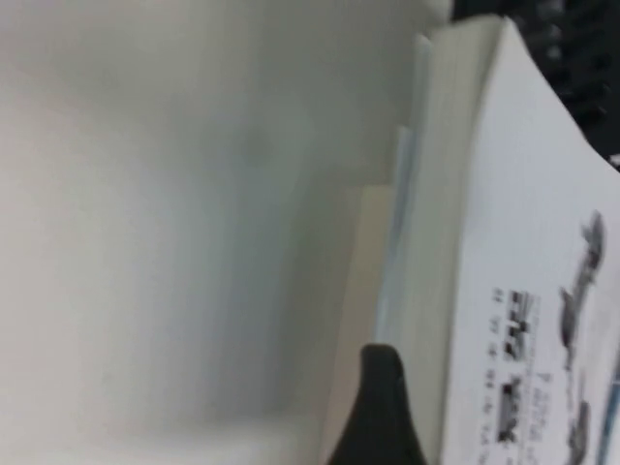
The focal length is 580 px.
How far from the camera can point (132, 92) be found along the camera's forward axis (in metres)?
0.179

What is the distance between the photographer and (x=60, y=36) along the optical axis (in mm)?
162

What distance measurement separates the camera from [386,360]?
0.105 metres

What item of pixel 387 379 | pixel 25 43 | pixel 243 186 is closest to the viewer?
pixel 387 379

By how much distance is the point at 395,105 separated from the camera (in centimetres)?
29.1

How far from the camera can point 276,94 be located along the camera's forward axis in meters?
0.227

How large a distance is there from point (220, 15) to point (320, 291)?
0.115 metres

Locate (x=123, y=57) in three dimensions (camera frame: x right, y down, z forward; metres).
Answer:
(-0.055, -0.055, 0.177)

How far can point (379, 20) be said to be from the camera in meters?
0.281

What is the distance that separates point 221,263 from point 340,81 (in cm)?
10.4

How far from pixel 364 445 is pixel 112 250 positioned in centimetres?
11.9

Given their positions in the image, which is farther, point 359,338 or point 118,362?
point 359,338

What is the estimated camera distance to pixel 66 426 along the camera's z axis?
0.541ft

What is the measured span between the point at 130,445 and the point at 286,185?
0.109 meters

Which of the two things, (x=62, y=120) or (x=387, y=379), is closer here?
(x=387, y=379)

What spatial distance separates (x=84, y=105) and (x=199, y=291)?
2.73 inches

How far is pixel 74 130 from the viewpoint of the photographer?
165mm

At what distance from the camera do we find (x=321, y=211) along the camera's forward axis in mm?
249

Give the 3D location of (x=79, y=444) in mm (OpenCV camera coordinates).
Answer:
(-64, 58, 168)

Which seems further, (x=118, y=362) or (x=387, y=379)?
(x=118, y=362)

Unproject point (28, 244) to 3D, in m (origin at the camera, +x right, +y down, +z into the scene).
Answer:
(-0.074, 0.001, 0.157)

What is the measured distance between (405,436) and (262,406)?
0.498 ft

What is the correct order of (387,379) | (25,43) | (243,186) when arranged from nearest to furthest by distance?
(387,379), (25,43), (243,186)
